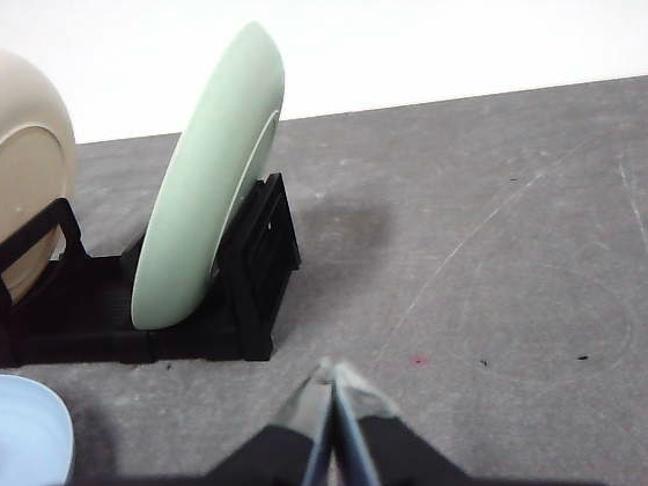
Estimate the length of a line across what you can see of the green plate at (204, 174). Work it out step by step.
Actual span ≈ 17.6 cm
Edge pixels: (138, 329), (275, 44)
Span in pixels = √((275 − 138)² + (329 − 44)²) = 316 px
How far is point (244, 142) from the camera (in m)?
0.259
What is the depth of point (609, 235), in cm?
38.5
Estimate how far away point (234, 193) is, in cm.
26.7
